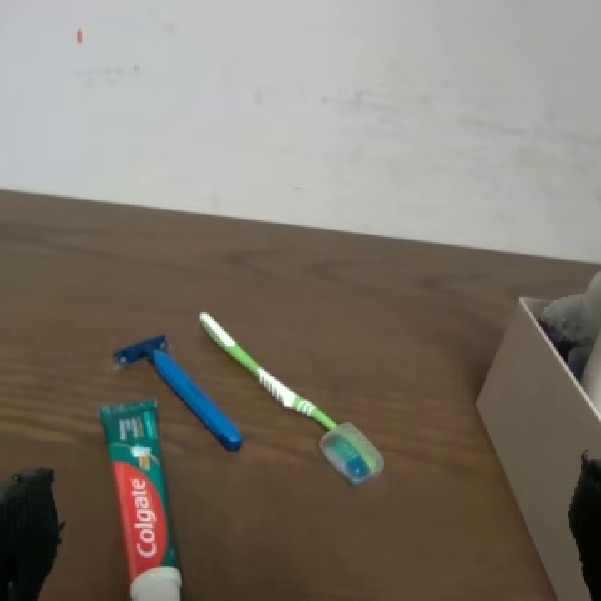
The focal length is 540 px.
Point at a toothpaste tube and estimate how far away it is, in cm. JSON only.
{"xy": [127, 419], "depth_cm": 31.9}
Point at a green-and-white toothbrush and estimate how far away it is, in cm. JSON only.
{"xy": [346, 448], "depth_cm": 32.0}
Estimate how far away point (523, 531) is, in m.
0.304
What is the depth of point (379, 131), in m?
0.570
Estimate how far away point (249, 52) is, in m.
0.528
